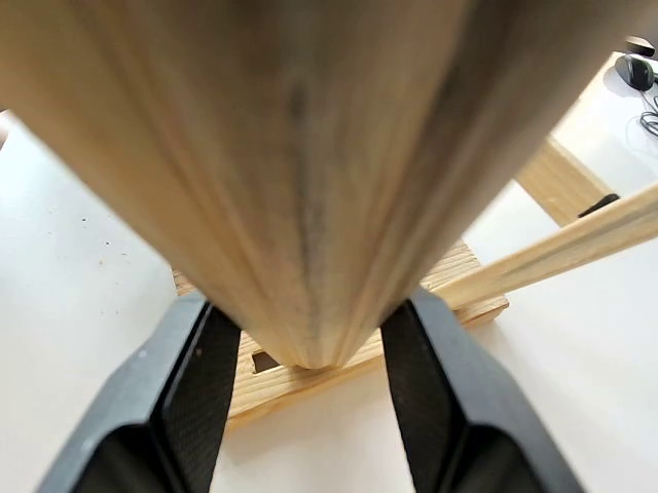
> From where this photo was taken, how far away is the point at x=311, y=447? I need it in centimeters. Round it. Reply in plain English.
The range from the camera to the point at x=311, y=447 is 18 cm.
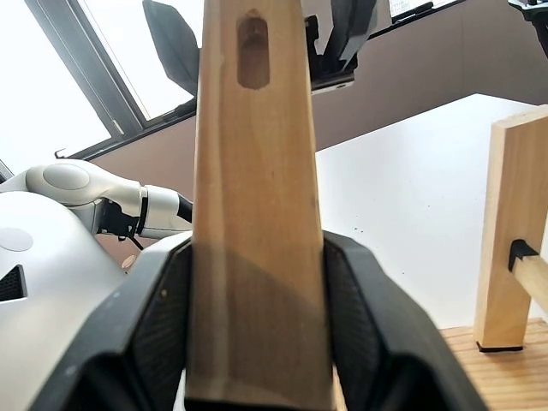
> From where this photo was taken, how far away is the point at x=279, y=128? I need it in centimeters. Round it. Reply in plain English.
The range from the camera to the point at x=279, y=128 is 9 cm.
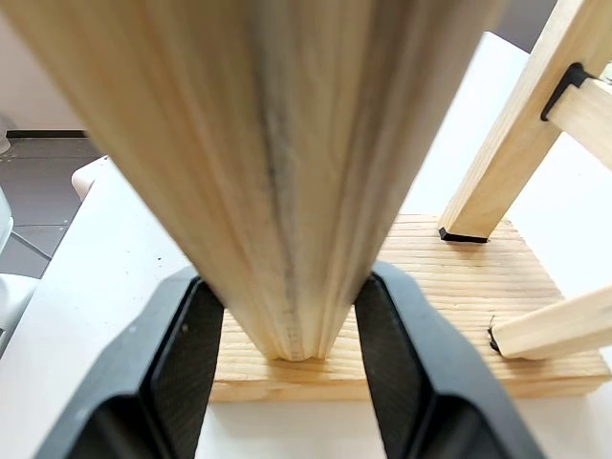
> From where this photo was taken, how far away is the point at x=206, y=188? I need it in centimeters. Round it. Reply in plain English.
The range from the camera to the point at x=206, y=188 is 5 cm.
